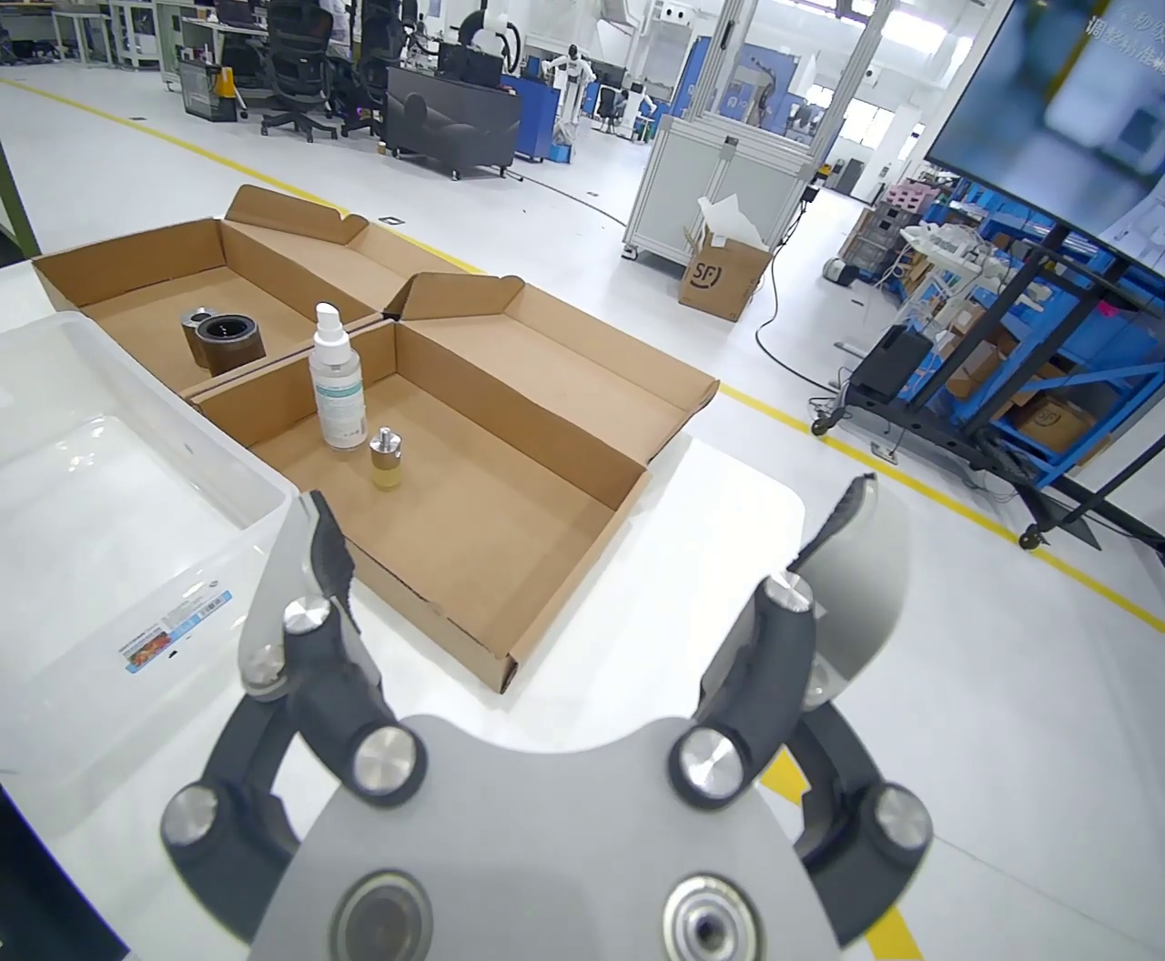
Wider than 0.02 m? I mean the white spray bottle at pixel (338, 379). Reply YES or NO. YES
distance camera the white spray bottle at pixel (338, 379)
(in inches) 14.1
